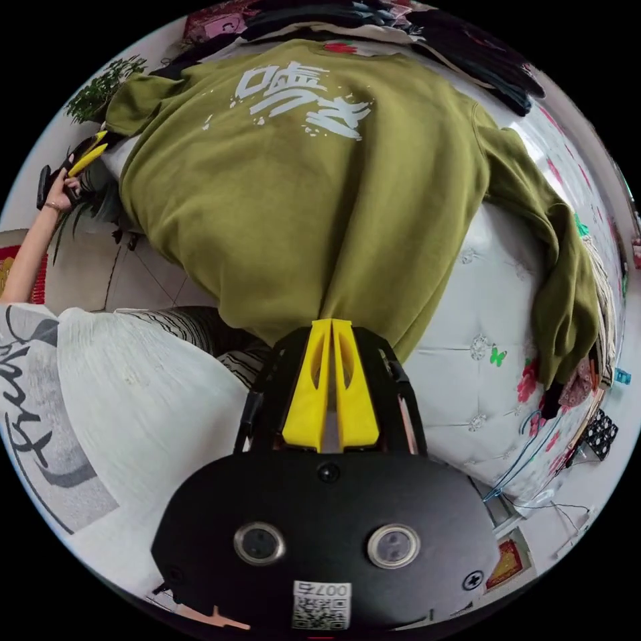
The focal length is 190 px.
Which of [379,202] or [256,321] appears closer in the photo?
[379,202]

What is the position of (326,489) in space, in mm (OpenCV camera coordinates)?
(2, 46, 38)

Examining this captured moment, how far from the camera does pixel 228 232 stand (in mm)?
164

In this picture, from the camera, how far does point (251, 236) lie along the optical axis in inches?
6.48

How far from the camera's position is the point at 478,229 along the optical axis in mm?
170

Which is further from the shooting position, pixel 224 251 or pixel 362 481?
pixel 224 251

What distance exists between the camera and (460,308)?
0.18 meters

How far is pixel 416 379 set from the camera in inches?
7.60

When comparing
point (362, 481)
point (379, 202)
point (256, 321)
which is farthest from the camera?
point (256, 321)

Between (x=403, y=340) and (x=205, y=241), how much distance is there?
0.750 feet

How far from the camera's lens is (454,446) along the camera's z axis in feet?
0.67

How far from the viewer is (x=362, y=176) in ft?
0.49

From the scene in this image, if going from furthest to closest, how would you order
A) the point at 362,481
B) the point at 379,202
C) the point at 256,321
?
the point at 256,321, the point at 379,202, the point at 362,481

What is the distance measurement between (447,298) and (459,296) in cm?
1.8

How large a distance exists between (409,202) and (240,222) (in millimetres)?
168

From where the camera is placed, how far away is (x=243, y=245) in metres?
0.17

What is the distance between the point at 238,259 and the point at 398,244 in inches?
6.04

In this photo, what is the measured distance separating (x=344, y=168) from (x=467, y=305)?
205 mm

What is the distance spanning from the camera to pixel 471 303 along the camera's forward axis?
0.18 meters

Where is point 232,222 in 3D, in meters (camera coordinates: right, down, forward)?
(-0.089, -0.099, 0.164)

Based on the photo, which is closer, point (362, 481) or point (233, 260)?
point (362, 481)

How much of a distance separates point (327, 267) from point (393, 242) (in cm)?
6.7

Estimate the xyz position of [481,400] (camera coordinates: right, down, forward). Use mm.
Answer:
(228, 111, 192)
